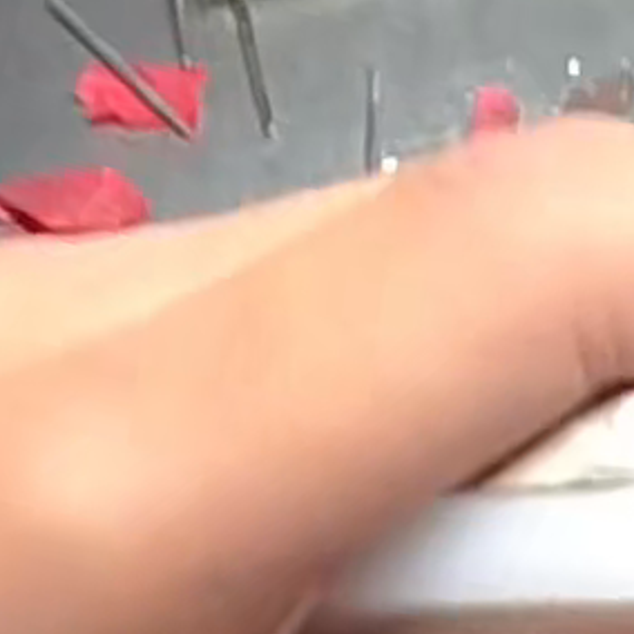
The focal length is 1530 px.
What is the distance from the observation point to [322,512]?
0.09m

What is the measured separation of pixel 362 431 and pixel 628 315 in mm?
17

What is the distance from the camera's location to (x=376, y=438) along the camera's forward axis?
86 millimetres

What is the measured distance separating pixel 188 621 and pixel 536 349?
25mm

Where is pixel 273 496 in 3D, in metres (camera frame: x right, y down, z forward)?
(-0.002, 0.010, 0.086)

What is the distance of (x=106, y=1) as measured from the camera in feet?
0.95

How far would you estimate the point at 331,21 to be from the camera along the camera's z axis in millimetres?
281

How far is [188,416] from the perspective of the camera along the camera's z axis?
0.09m

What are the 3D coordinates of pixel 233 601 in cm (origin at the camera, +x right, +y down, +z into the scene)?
(-0.5, 1.7, 8.9)

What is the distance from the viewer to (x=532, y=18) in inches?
10.93

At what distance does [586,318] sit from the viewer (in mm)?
86

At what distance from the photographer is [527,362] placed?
0.09 meters

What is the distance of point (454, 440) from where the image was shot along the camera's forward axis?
3.42 inches

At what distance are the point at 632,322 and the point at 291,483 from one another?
0.071 feet

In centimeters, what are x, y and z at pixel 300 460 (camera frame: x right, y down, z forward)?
(-0.1, 0.8, 8.6)
